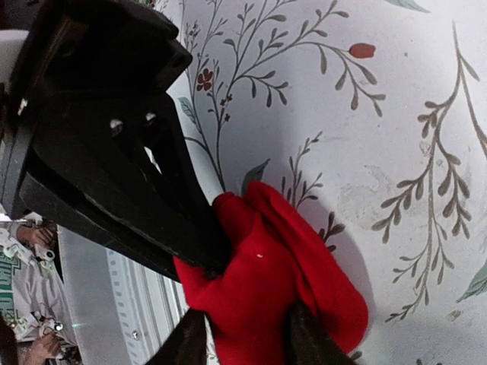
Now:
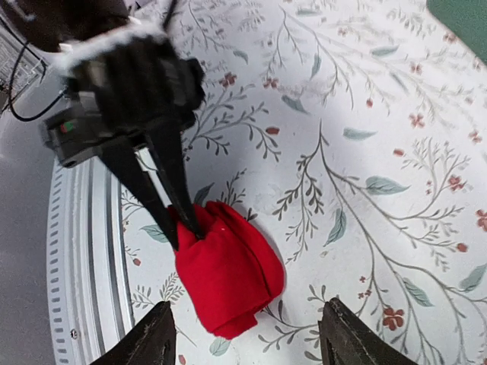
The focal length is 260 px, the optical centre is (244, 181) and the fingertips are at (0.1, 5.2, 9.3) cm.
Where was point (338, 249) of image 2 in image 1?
[480, 309]
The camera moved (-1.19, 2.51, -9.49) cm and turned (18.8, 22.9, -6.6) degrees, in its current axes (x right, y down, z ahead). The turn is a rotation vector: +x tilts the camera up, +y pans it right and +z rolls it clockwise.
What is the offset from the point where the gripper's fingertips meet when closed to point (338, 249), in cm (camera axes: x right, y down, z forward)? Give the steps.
Same point in image 1: (480, 309)
Lens distortion: too large to triangulate
Depth ≈ 15.5 cm
Right of the camera ≈ 6.0 cm
Down from the camera ≈ 4.3 cm
Offset = (right, down, depth) - fingertips = (6.0, 4.3, 15.5) - (0.1, 5.2, 9.3) = (5.9, -0.9, 6.2) cm
Is that point where the fingertips would close? no
